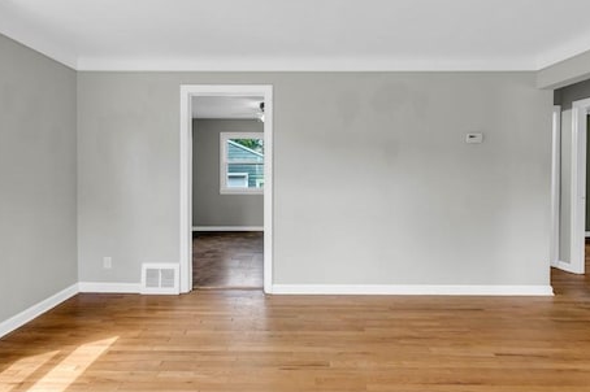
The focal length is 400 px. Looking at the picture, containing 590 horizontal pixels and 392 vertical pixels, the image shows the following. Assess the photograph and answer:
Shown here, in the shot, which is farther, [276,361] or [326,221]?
[326,221]

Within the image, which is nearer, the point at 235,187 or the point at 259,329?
the point at 259,329

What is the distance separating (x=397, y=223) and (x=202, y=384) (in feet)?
8.21

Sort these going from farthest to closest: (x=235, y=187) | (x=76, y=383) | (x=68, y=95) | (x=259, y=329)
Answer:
(x=235, y=187)
(x=68, y=95)
(x=259, y=329)
(x=76, y=383)

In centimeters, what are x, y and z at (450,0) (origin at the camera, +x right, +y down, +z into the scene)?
(103, -130, 263)

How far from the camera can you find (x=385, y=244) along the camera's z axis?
412 centimetres

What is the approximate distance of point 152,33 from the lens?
3.20 m

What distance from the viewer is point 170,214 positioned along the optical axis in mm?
4055

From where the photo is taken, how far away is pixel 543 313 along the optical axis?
366 cm

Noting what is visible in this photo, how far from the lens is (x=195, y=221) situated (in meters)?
8.58

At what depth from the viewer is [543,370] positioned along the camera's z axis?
2.60 m

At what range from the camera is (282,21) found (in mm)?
2956

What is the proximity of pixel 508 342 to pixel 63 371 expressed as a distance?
10.1ft

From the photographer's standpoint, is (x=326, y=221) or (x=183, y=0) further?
(x=326, y=221)

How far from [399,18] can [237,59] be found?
165 cm

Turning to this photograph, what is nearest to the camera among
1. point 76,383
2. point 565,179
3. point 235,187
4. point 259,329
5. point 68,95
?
point 76,383

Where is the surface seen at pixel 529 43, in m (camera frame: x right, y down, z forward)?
(2.08, -1.36, 3.55)

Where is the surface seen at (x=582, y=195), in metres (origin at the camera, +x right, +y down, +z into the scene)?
(3.53, -0.01, 5.01)

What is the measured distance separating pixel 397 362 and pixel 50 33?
12.1 ft

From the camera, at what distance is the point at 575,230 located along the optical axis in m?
5.05

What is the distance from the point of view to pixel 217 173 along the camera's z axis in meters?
8.57

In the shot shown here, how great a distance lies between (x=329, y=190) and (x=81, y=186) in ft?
8.29

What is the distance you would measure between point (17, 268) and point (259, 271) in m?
2.62
